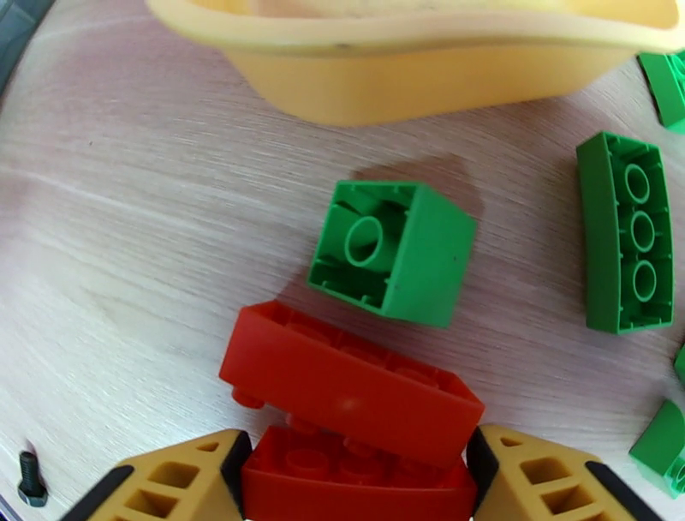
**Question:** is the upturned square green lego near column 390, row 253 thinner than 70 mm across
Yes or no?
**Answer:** yes

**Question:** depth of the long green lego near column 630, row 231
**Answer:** I'd estimate 86 mm.

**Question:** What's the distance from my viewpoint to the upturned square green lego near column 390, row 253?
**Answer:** Its depth is about 87 mm.

